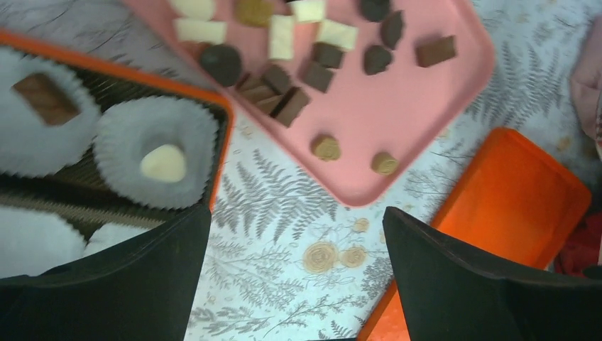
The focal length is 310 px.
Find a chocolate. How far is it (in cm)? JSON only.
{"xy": [36, 88], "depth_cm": 21.2}
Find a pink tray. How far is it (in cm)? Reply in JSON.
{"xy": [385, 111], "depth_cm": 30.5}
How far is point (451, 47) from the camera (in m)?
0.287
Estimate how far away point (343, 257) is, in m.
0.345
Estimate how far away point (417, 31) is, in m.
0.290
